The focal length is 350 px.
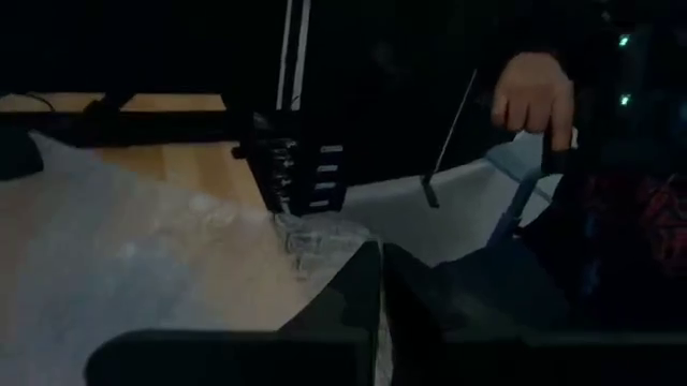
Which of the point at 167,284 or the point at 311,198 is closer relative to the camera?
the point at 167,284

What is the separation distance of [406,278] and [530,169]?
66.5 cm

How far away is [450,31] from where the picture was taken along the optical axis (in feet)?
4.61

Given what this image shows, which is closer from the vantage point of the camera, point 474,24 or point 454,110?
point 474,24

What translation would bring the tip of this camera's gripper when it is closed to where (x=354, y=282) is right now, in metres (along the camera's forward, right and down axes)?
(-0.034, -0.008, 0.000)

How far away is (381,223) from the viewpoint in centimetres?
160.2

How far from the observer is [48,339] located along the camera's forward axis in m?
0.29

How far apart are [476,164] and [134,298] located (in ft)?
6.98

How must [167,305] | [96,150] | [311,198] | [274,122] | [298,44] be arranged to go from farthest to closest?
[298,44]
[311,198]
[274,122]
[96,150]
[167,305]

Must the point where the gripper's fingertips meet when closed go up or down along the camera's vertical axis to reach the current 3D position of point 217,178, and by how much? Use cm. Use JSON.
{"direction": "up", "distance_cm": 4.5}

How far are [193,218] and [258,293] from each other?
0.14 meters

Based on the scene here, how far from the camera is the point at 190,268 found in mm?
380

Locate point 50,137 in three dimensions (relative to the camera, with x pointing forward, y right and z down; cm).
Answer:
(46.5, -40.0, -7.9)

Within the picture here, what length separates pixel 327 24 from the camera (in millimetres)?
1147

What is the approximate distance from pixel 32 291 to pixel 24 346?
0.06 metres

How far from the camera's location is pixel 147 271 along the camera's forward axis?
365mm

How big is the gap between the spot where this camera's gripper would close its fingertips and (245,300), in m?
0.29

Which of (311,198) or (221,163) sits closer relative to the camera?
(221,163)

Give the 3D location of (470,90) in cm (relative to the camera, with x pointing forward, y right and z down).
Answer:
(167.5, 60.2, -51.1)

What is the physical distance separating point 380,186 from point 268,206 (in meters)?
1.36

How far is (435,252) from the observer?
60.38 inches

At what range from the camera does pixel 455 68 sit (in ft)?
5.05

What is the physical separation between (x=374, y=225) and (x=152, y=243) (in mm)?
1240

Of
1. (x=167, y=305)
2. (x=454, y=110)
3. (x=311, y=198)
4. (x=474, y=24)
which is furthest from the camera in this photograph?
(x=454, y=110)

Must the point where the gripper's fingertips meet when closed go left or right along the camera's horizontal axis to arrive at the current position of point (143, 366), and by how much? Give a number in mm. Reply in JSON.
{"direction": "left", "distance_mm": 31}

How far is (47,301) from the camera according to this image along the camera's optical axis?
1.049 feet

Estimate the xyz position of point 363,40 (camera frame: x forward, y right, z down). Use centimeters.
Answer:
(124.0, 6.1, -55.9)
